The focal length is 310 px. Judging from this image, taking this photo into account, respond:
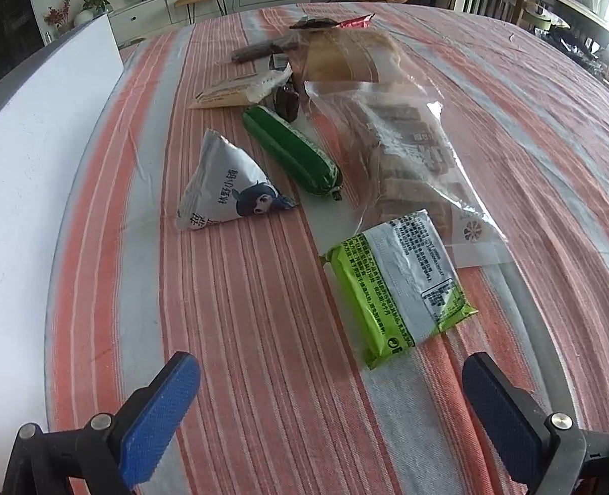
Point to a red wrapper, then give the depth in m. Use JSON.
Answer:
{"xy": [355, 22], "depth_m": 0.295}

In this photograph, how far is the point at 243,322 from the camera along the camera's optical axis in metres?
0.135

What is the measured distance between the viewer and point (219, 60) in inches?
11.94

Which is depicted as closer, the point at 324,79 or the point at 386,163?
the point at 386,163

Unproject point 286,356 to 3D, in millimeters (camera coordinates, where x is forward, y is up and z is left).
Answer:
(126, -46, 8)

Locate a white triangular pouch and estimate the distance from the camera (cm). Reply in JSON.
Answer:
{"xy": [229, 188], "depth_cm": 14.7}

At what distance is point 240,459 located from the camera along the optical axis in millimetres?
102

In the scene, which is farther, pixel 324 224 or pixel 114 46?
pixel 114 46

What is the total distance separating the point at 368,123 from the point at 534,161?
5.90 inches

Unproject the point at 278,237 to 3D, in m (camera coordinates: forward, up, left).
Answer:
(0.159, 0.005, 0.013)

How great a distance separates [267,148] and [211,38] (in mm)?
319

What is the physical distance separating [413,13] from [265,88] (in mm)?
467

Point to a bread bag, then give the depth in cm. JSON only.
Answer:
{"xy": [350, 55], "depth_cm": 19.4}

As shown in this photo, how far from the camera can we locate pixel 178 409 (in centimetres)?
8.8

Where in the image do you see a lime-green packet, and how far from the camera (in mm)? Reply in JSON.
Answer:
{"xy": [396, 287], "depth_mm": 122}

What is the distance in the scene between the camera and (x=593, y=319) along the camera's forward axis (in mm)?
118

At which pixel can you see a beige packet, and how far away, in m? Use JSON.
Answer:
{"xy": [237, 93], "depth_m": 0.197}

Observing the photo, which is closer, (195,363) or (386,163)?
(195,363)

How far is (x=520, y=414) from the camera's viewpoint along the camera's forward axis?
0.196 ft

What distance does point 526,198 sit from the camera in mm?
169

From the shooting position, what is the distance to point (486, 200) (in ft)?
0.554

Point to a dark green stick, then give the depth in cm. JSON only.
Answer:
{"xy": [292, 156], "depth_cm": 17.0}

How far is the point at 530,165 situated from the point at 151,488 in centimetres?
31.4
